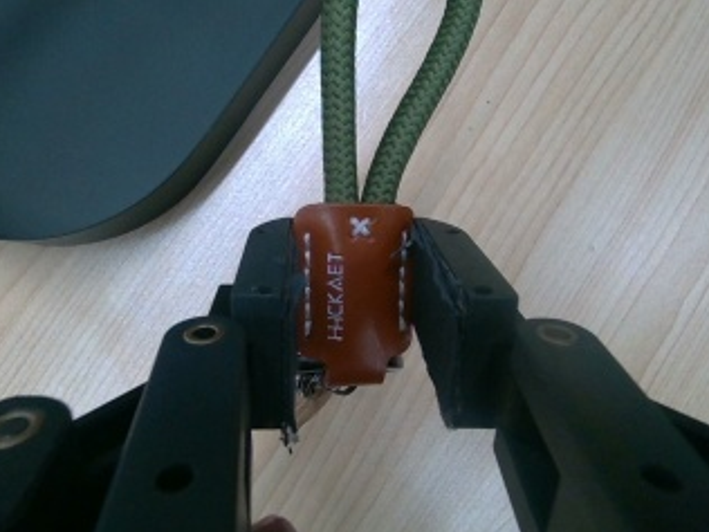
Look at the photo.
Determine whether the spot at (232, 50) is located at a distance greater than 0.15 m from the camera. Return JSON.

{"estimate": true}

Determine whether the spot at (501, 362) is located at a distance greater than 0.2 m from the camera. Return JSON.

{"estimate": false}

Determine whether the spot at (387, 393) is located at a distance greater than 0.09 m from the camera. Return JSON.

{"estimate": true}

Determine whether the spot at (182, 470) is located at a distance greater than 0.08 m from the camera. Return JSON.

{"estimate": false}

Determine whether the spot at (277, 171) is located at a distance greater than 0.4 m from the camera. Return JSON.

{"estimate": false}

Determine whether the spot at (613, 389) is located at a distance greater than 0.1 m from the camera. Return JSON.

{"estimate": false}

